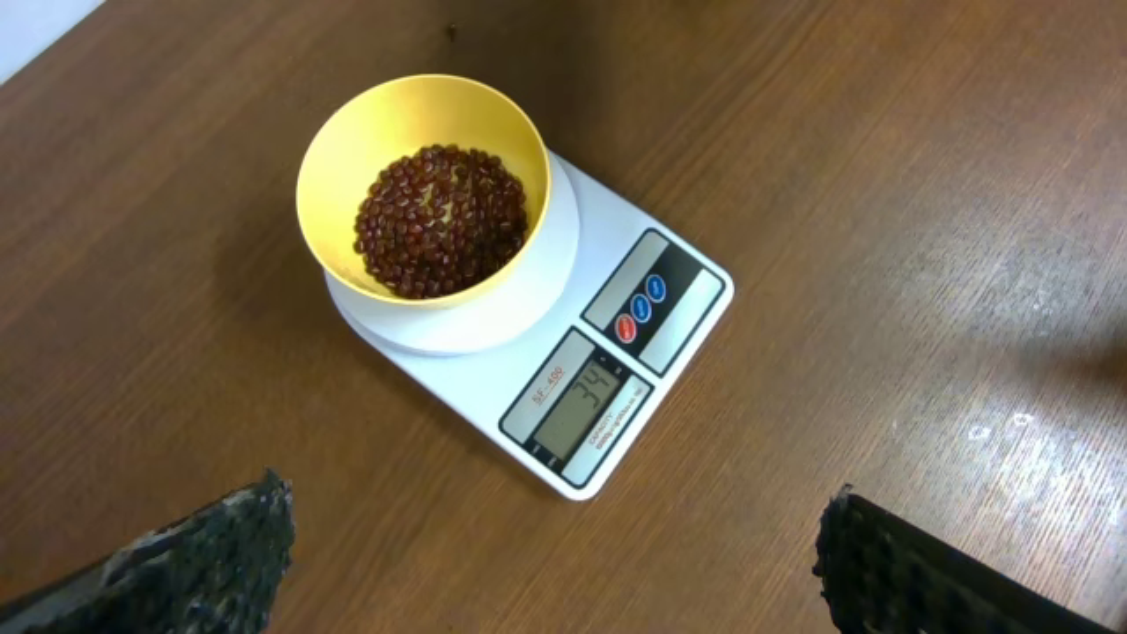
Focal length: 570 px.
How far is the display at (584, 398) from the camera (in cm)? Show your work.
Real size ≈ 5.2 cm
Edges: (547, 450), (606, 370)
Size in pixels = √((606 − 547)² + (450 − 370)²) = 99 px
Depth = focal length × real size / size in pixels = 570 × 5.2 / 99 = 29.9 cm
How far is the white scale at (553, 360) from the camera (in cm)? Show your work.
Real size ≈ 15.1 cm
Edges: (447, 402), (608, 191)
Size in pixels = √((608 − 447)² + (402 − 191)²) = 265 px
Depth = focal length × real size / size in pixels = 570 × 15.1 / 265 = 32.5 cm
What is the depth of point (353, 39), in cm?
39.9
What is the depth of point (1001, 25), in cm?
39.4
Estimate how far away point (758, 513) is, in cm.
30.5
